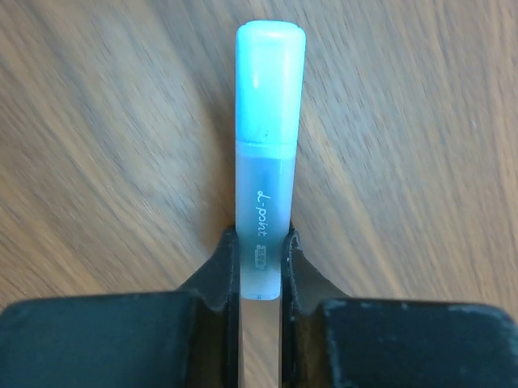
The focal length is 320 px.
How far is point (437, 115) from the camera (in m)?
0.133
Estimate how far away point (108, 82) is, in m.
0.120
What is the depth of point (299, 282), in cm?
8.9
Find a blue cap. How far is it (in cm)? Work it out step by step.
Location: (270, 46)
Edges: (262, 144), (272, 21)
Apparent size = √((272 − 262)² + (144 − 21)²) = 123 px
Real size ≈ 3.9 cm
Distance from the camera = focal length × real size / apparent size = 320 × 3.9 / 123 = 10.1 cm
